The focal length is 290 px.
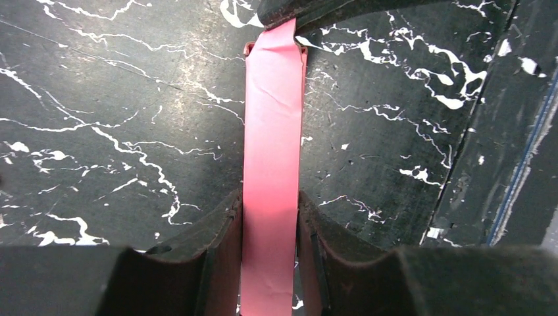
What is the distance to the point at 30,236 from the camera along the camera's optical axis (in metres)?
0.185

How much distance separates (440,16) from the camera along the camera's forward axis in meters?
0.219

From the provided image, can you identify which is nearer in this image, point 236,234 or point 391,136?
point 236,234

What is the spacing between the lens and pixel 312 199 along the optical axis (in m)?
0.218

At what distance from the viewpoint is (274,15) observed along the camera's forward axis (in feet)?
0.333

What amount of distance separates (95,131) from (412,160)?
234 millimetres

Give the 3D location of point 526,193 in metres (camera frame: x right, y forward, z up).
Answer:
(0.229, 0.254, -0.030)

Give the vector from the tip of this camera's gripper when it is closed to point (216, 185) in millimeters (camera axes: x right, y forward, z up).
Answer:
(-38, 54, 0)

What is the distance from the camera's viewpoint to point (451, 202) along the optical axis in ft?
0.800

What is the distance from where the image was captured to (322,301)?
0.197 feet

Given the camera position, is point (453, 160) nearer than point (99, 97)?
No

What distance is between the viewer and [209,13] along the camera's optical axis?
18.8 cm

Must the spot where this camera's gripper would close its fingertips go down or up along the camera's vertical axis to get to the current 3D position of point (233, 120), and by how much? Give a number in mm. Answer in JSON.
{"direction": "up", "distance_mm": 46}

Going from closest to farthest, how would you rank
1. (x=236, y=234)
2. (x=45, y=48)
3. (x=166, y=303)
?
(x=166, y=303), (x=236, y=234), (x=45, y=48)

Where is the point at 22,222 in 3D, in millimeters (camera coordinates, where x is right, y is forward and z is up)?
(-163, 183, -40)

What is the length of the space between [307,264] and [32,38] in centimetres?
20.9

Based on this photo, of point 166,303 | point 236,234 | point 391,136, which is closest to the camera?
point 166,303

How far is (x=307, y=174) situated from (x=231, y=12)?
0.410 feet

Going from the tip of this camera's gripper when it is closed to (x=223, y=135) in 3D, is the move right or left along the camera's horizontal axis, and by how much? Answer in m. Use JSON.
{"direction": "left", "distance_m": 0.033}

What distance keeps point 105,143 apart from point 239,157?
88 millimetres

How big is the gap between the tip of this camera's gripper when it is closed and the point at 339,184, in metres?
0.089

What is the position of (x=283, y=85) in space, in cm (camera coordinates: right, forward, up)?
(0.4, 10.8, 2.9)

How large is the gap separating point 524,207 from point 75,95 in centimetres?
37.2

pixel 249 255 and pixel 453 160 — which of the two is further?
pixel 453 160

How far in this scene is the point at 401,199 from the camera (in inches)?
9.16

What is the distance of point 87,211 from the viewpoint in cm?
18.9

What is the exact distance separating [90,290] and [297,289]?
21.9 centimetres
